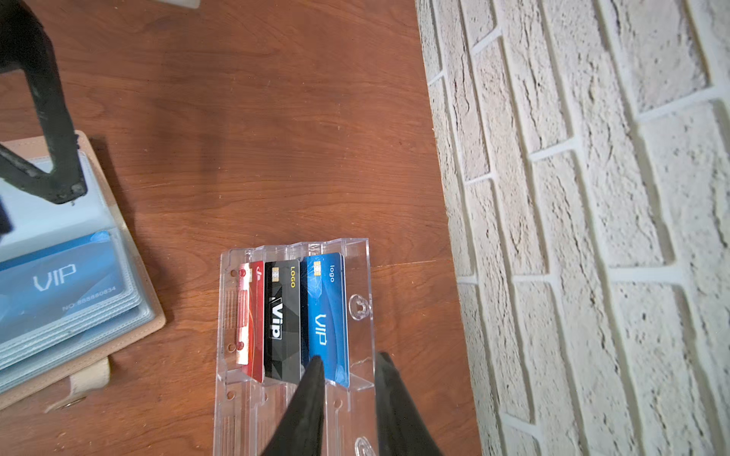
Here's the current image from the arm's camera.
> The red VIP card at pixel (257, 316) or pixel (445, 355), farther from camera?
pixel (445, 355)
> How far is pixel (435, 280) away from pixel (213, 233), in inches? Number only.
11.0
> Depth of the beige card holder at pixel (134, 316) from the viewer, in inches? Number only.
7.5
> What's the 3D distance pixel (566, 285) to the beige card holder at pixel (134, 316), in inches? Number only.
15.6
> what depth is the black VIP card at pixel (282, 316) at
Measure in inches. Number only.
7.9
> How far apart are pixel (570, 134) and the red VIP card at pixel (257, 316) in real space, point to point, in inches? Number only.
13.5
